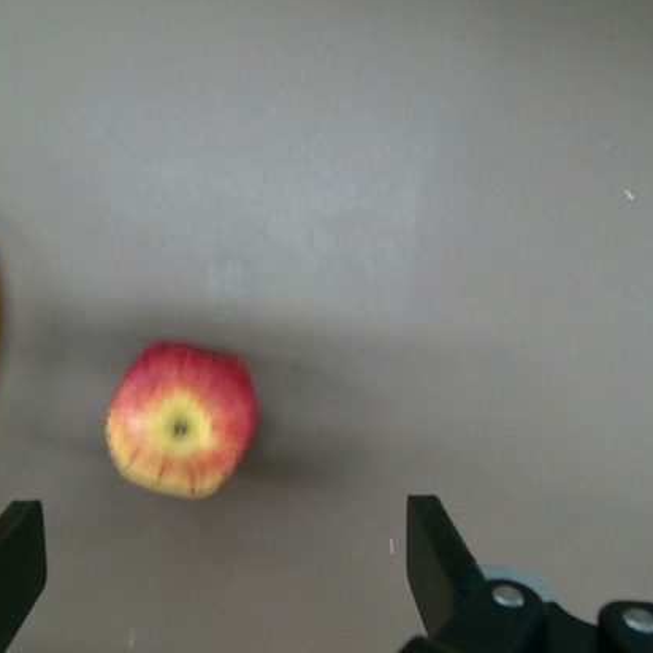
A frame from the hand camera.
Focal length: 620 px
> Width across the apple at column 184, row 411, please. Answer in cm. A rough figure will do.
Around 6 centimeters, I'd say.
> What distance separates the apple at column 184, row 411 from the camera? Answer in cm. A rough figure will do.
Depth: 26 centimeters.
